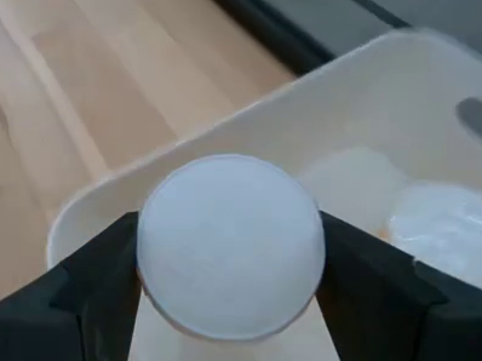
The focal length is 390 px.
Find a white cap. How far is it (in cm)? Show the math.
Pixel: (231, 250)
Endpoints: (230, 155), (230, 339)
Span in the image = 339 − 155 = 184 px
Real span ≈ 4.4 cm
Depth = focal length × real span / span in the image = 390 × 4.4 / 184 = 9.3 cm
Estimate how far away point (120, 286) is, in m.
0.077
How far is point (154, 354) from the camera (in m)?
0.178
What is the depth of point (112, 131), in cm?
26.0
